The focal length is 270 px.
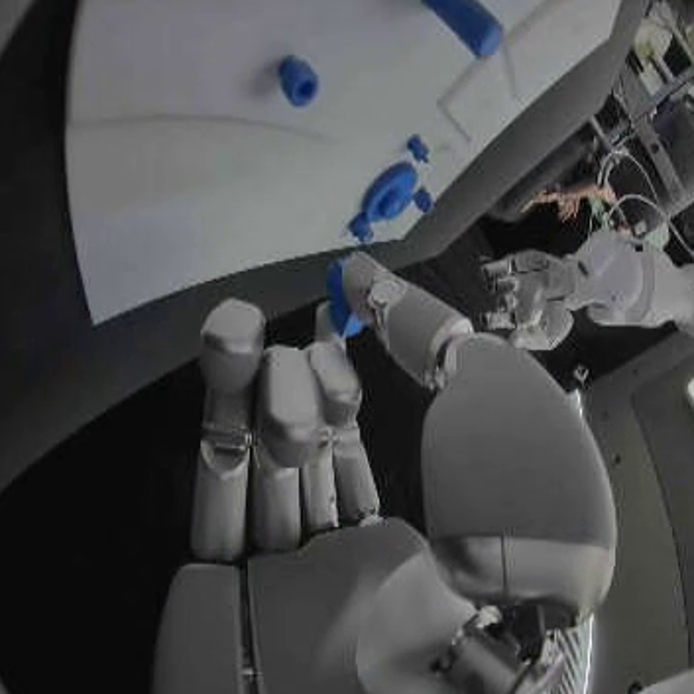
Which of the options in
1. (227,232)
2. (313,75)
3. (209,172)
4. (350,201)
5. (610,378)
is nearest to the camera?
(313,75)

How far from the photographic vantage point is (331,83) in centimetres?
10.9

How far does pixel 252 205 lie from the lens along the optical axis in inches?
6.15

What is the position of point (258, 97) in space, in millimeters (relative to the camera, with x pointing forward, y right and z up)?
(92, -40, 84)

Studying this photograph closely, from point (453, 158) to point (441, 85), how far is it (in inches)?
5.12

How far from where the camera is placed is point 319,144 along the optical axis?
0.15 metres

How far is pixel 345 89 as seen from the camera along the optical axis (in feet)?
0.38

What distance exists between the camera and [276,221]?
187 mm

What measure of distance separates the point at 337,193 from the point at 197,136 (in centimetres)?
12.9

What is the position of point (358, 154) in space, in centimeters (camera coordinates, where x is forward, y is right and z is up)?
(17.7, 0.6, 11.3)

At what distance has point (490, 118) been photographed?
213 mm

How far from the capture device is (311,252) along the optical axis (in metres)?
0.26

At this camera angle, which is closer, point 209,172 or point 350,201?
point 209,172

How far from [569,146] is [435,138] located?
145.5 cm

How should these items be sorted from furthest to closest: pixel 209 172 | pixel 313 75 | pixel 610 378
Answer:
1. pixel 610 378
2. pixel 209 172
3. pixel 313 75

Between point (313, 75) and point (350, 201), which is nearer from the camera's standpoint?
point (313, 75)

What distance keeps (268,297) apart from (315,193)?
134 mm

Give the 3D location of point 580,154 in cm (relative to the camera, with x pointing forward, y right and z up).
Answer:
(92.0, 120.3, 86.5)

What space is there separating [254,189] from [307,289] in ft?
0.71

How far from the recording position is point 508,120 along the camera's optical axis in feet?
0.78

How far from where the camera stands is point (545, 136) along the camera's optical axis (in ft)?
1.24

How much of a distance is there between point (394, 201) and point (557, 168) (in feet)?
4.97

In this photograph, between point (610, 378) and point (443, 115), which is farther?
point (610, 378)
